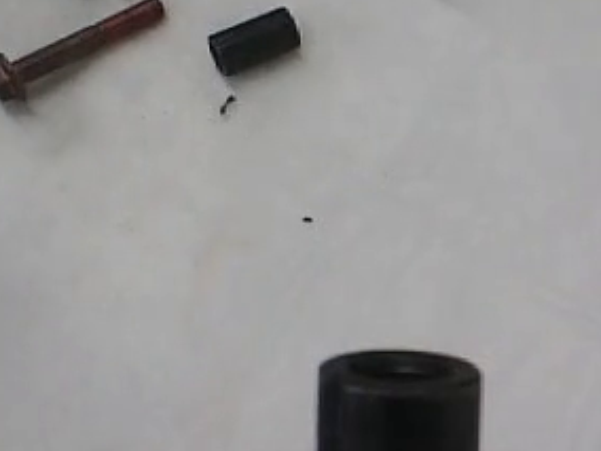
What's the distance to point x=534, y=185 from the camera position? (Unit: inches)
16.1 inches.
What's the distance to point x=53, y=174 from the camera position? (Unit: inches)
15.8 inches.
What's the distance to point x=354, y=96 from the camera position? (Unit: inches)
16.3 inches.
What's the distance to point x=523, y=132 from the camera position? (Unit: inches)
16.3 inches.
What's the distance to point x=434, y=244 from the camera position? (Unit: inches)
15.8 inches.
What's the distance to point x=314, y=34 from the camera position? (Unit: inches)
16.6 inches.
